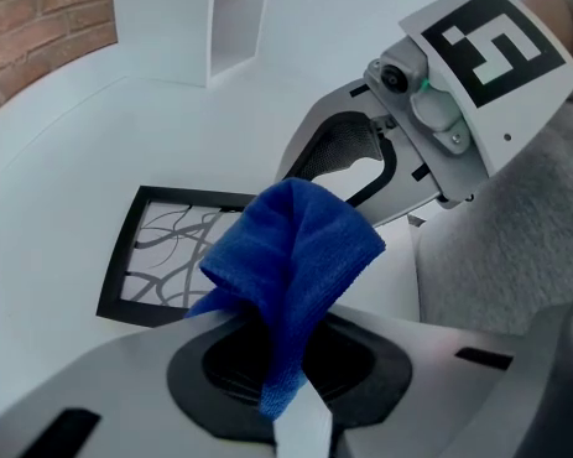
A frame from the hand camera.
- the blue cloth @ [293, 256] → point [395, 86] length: 119 mm
